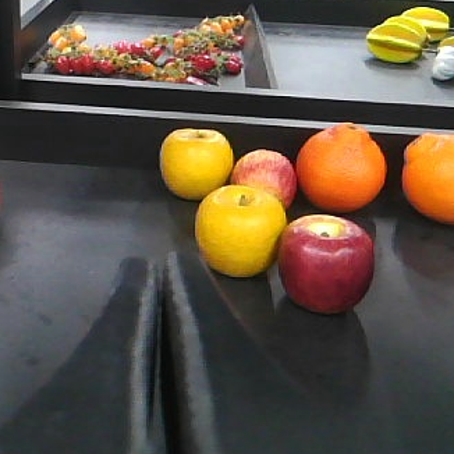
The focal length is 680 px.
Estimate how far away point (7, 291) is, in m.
0.590
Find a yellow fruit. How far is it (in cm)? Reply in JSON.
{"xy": [240, 220], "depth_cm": 60.0}
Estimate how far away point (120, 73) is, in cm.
116.1
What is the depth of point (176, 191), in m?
0.754
